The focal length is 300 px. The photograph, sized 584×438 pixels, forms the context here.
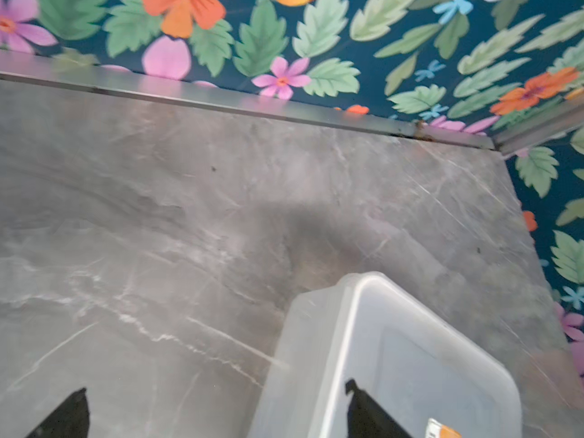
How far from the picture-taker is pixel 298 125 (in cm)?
33.9

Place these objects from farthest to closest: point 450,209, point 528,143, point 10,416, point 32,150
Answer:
1. point 528,143
2. point 450,209
3. point 32,150
4. point 10,416

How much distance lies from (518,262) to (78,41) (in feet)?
1.96

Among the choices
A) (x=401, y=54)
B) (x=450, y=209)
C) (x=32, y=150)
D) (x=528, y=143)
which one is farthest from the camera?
(x=528, y=143)

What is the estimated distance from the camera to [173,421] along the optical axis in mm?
186

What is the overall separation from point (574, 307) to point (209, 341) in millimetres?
615

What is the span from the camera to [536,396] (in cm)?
43.6

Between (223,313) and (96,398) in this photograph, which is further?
(223,313)

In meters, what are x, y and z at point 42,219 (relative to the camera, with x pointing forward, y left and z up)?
(0.173, 0.167, 0.000)

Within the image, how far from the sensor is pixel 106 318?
179 millimetres

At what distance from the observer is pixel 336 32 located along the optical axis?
299 mm

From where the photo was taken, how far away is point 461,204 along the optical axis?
0.47 m

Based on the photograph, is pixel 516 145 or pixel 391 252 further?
pixel 516 145

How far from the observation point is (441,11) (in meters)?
0.32

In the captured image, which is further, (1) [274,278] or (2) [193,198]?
(1) [274,278]

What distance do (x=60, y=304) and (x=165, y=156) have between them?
132 mm

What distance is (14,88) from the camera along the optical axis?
0.614ft

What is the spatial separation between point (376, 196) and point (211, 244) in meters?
0.21

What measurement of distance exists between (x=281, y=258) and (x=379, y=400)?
0.405ft

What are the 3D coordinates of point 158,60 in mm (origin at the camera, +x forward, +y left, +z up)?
(257, 120, 133)

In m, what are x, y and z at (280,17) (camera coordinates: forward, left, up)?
(0.264, 0.013, 0.157)

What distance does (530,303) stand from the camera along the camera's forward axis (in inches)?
19.55

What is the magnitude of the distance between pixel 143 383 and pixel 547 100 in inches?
25.07
